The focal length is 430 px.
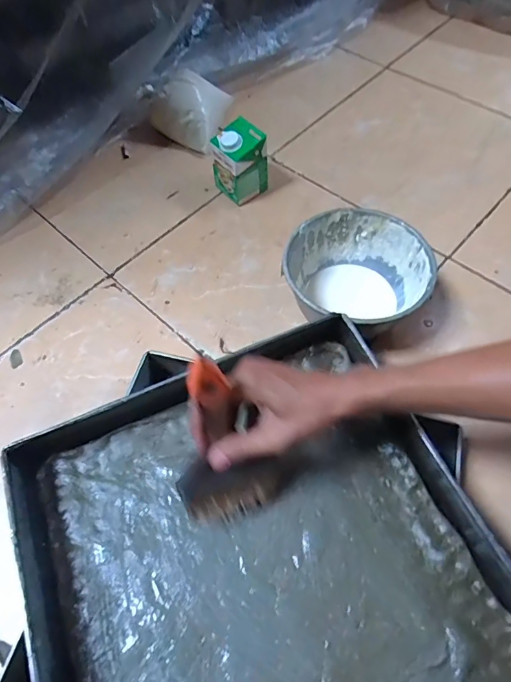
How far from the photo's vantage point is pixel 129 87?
87.9cm

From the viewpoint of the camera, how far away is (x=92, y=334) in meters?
0.665

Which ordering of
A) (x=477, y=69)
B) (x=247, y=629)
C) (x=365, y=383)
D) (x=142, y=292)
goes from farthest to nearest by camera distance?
(x=477, y=69) → (x=142, y=292) → (x=247, y=629) → (x=365, y=383)

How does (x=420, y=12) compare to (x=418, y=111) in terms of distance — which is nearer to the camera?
(x=418, y=111)

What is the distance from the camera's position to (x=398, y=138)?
86.2 cm

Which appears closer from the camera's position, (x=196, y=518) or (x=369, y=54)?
(x=196, y=518)

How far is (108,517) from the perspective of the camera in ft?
1.538

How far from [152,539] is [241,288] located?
0.397 meters

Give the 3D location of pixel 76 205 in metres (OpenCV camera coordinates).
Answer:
(-0.347, -0.262, 0.831)

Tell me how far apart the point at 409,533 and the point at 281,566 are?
138mm

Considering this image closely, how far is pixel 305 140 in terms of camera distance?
0.915 m

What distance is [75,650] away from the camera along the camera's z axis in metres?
0.402

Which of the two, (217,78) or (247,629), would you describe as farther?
(217,78)

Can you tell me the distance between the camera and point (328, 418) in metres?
0.360

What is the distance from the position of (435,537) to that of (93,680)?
0.354 meters

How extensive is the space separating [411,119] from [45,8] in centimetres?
71.7

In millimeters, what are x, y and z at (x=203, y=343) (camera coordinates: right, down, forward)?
(-79, 3, 650)

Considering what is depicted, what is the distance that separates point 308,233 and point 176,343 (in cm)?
25.7

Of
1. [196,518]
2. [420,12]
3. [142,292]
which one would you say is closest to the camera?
[196,518]

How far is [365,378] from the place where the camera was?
1.214ft

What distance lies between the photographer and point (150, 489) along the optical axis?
0.483 metres

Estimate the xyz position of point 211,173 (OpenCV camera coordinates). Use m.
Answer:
(-0.088, -0.332, 0.851)

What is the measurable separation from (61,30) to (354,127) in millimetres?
589
